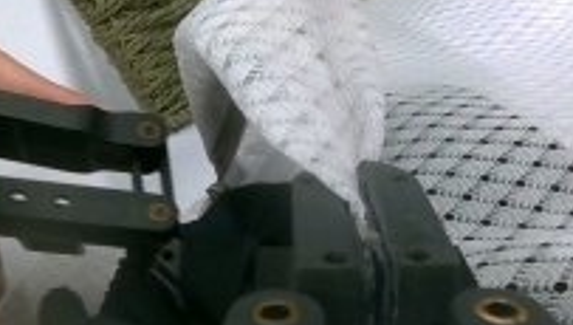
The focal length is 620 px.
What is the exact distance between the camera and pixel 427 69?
0.27m

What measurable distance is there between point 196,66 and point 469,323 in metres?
0.11

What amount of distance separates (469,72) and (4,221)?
0.19m

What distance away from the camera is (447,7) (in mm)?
291

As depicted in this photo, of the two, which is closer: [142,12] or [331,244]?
[331,244]

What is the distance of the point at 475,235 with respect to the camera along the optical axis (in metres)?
0.20

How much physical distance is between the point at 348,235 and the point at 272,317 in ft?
0.06

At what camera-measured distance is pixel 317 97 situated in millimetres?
133

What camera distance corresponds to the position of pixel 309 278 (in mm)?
78

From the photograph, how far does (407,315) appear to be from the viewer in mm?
78

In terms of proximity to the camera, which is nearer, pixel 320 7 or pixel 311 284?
pixel 311 284

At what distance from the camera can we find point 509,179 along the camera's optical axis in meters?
0.21

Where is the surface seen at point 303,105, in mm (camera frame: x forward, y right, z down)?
(128, 4, -12)

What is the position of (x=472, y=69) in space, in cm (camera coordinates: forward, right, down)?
(26.0, 7.9, -4.0)

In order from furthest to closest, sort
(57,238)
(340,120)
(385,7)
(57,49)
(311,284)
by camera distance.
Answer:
(57,49)
(385,7)
(57,238)
(340,120)
(311,284)

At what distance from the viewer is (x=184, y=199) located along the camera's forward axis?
260 millimetres

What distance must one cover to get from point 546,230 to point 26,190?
156mm

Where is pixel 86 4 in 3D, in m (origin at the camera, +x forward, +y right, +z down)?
(0.251, -0.081, -0.064)

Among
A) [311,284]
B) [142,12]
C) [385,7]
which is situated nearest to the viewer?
[311,284]

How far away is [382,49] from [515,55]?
60 millimetres

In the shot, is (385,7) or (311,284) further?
(385,7)

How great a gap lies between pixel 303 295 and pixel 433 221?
2.3 cm

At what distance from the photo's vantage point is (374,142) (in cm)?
14.7
